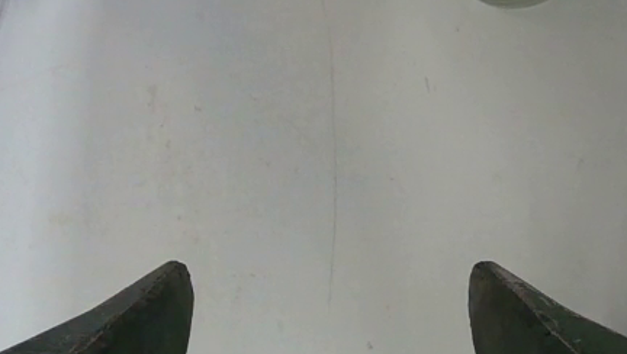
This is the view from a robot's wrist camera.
camera range to the surface at x=145, y=258	0.485m
the surface at x=558, y=63 range from camera	0.348m
the surface at x=26, y=247 range from camera	0.565m
the surface at x=558, y=63 ↔ the surface at x=57, y=84 distance	0.443m
distance camera to the surface at x=417, y=135	0.385m
